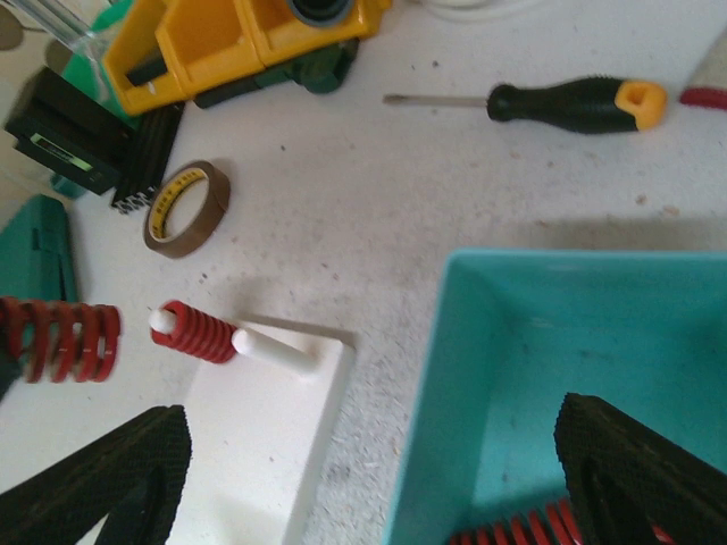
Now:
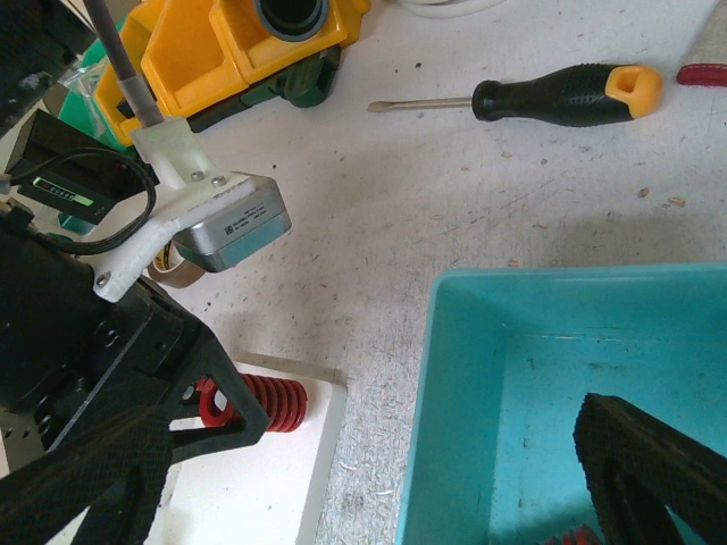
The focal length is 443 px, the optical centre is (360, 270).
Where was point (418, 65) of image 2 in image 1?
[435, 64]
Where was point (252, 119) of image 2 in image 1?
[263, 101]
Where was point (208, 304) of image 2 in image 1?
[203, 276]
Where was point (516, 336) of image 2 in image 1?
[512, 323]
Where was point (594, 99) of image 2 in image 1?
[604, 109]
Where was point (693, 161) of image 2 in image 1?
[689, 175]
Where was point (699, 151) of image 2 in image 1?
[695, 166]
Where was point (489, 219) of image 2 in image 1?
[493, 213]
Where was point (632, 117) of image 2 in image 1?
[637, 129]
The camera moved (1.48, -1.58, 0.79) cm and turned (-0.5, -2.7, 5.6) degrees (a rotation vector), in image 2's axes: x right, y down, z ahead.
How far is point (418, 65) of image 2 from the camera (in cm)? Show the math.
Match in image 1: (435, 64)
Lens distortion: small
With the camera's turn undone = (435, 64) rotated by (0.5, 2.7, -5.6) degrees = (436, 50)
Shift in x = 436 - 418 = 18 px
Pixels from centre = 436 - 360 = 76 px
Depth = (focal length × move right - pixels from centre × move ahead) / shift = (443 × 1.48 - 76 × 0.79) / 18 = (655.64 - 60.04) / 18 = 595.6 / 18 = 33.1 cm
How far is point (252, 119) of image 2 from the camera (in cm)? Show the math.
Match in image 1: (263, 101)
Lens distortion: small
With the camera's turn undone = (263, 101) rotated by (0.5, 2.7, -5.6) degrees = (268, 107)
Shift in x = 268 - 252 = 16 px
Pixels from centre = 268 - 360 = -92 px
Depth = (focal length × move right - pixels from centre × move ahead) / shift = (443 × 1.48 - (-92) × 0.79) / 16 = (655.64 - (-72.68)) / 16 = 728.32 / 16 = 45.5 cm
